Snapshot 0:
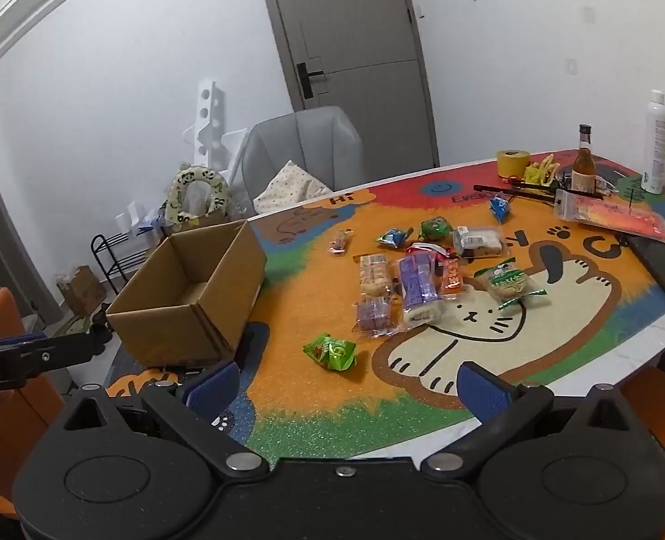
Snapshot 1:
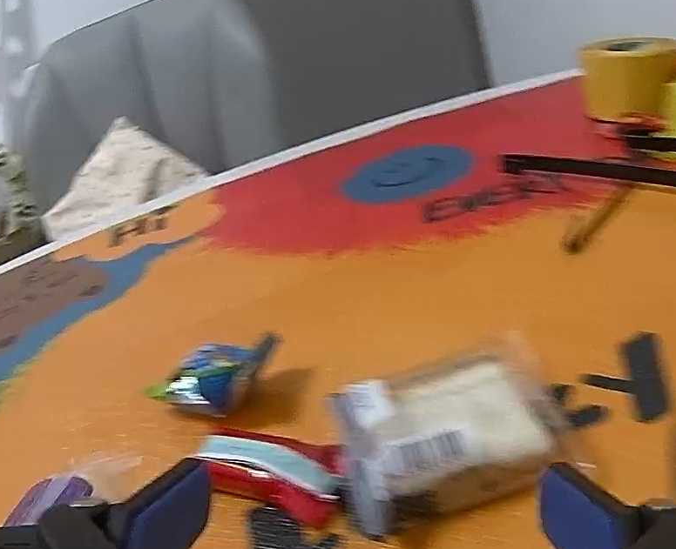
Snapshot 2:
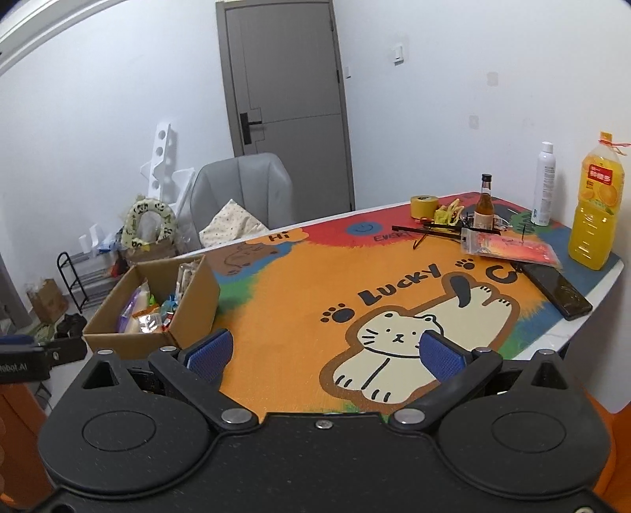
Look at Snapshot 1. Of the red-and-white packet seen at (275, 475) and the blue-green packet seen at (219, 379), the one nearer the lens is the red-and-white packet.
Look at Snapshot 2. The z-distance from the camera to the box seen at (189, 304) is 37.2 centimetres.
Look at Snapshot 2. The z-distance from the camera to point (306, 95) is 194.1 centimetres.
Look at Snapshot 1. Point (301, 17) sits 185.0 centimetres from the camera.
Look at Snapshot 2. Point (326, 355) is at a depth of 38.2 centimetres.
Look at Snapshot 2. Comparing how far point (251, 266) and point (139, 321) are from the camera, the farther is point (251, 266).
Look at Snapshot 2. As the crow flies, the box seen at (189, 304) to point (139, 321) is 9.8 centimetres.
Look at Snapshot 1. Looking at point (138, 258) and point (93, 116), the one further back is point (93, 116).
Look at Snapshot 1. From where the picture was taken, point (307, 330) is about 32.1 centimetres away.
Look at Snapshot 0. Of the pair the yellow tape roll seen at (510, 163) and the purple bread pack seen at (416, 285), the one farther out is the yellow tape roll.
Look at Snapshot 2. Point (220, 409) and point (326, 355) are 33.9 centimetres apart.
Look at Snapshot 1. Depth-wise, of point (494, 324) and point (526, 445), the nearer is point (526, 445).
